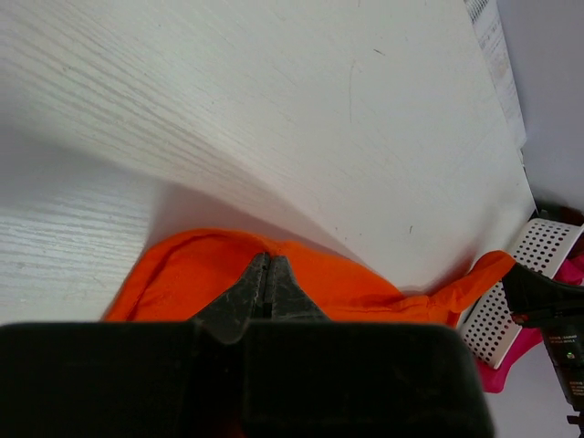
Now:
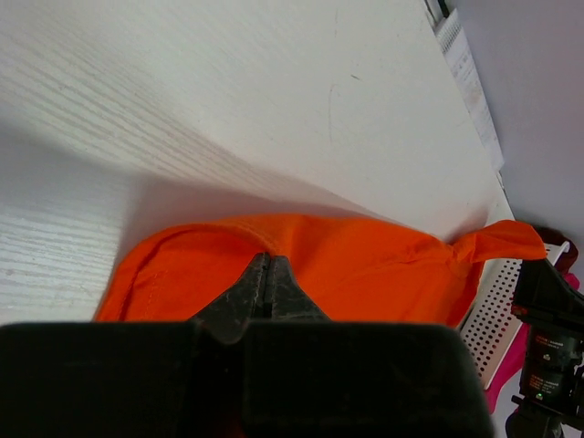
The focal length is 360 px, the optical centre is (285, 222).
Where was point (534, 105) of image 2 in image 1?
[566, 78]
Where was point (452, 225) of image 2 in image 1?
[470, 206]
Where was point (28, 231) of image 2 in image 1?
[37, 223]
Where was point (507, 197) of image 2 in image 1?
[528, 176]
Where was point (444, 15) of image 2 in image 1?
out of view
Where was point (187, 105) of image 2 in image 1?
[200, 85]
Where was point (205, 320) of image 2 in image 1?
on the gripper
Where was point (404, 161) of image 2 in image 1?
[425, 141]
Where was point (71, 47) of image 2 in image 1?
[74, 23]
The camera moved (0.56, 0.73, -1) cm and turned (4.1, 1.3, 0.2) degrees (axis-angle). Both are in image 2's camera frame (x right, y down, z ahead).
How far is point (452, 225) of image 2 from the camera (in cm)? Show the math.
In image 1: (470, 206)
Lens distortion: small
With the camera's turn undone = (470, 206) rotated by (-4.1, -1.3, -0.2) degrees = (460, 231)
Parallax in x = 460 - 452 = 8 px, too small to triangulate
Depth ≈ 47.9 cm
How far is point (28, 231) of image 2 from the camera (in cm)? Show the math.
In image 1: (37, 223)
Lens distortion: small
With the camera's turn undone = (37, 223) rotated by (-4.1, -1.3, -0.2) degrees = (24, 250)
Parallax in y = 250 - 231 = 19 px
Pixels from centre = 250 - 222 = 28 px
Depth = (focal length · move down - pixels from centre · move ahead) / parallax = (360 · 0.73 - 28 · (-1)) / 19 = (262.8 - (-28)) / 19 = 290.8 / 19 = 15.3 cm
